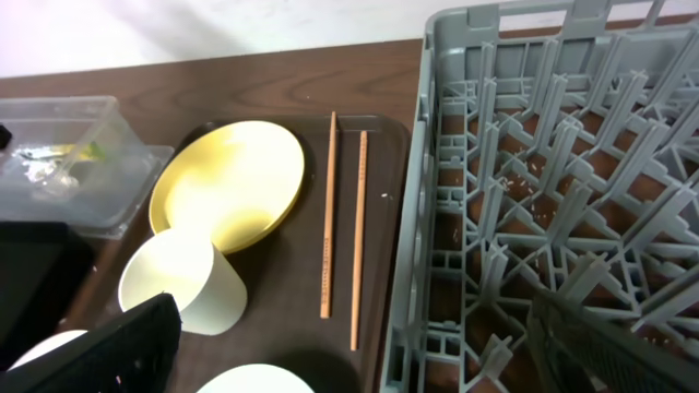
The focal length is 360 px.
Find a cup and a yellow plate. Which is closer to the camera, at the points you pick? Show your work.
Cup: at (178, 266), depth ≈ 28.8 cm
Yellow plate: at (229, 183), depth ≈ 41.9 cm
Depths: 28.8 < 41.9
Closer to the camera: cup
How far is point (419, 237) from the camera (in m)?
0.247
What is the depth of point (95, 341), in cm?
6.7
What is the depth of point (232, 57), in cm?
59.7
